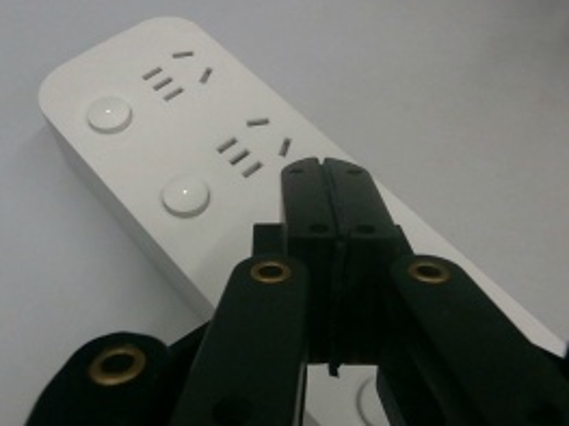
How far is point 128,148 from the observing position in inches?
6.29

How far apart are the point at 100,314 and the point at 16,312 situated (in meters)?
0.029

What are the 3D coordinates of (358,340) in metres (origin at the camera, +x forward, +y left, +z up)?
(0.075, -0.012, -0.021)

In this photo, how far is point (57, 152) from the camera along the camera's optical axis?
19.3cm

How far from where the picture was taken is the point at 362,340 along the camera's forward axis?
0.075 metres

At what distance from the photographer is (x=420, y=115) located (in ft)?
0.701

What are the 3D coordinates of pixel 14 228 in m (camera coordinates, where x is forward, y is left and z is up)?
(0.176, 0.102, -0.006)

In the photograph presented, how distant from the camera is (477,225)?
0.188 m

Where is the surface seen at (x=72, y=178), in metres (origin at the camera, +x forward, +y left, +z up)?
(0.188, 0.085, 0.014)

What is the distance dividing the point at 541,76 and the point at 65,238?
0.228 m

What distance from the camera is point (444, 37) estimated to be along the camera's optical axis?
238 mm

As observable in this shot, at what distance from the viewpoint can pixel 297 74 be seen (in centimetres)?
22.1

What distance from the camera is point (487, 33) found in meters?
0.242

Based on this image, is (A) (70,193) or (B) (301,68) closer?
(A) (70,193)

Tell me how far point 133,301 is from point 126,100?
7.2 cm

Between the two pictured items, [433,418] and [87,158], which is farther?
[87,158]

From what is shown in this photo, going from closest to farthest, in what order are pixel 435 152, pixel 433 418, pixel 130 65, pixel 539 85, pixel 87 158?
pixel 433 418, pixel 87 158, pixel 130 65, pixel 435 152, pixel 539 85

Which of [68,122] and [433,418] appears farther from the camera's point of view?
[68,122]

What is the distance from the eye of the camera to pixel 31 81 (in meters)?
0.210

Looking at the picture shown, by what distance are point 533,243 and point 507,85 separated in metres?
0.084

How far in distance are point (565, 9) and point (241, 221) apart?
227mm

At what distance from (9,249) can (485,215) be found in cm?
18.5

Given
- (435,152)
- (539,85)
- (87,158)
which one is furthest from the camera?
(539,85)
